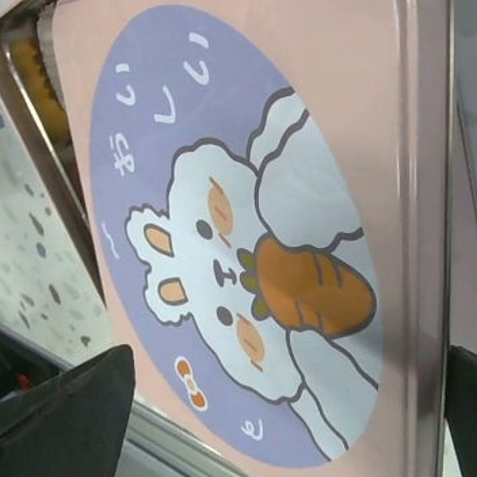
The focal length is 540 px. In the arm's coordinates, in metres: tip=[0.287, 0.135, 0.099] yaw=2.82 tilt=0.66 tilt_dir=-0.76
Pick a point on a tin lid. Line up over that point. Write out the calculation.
Tin lid: pixel (258, 107)
Where the gripper would land: (306, 340)
Gap right in the picture ~ -0.021 m
Gap up in the picture ~ 0.061 m
Picture right, in the arm's axes = (cos(yaw), sin(yaw)) = (cos(2.82), sin(2.82)) = (-0.949, 0.316)
Picture up, in the arm's axes = (-sin(yaw), cos(yaw)) = (-0.316, -0.949)
Move = gap right * picture right + gap up * picture up = -0.021 * (-0.949, 0.316) + 0.061 * (-0.316, -0.949) = (0.001, -0.065) m
Goal = tip + move = (0.287, 0.135) + (0.001, -0.065) = (0.288, 0.070) m
Distance to move = sqrt(0.001**2 + (-0.065)**2) = 0.065 m
Lined up to begin with (within 0.02 m)? 0.065 >= 0.02, so no
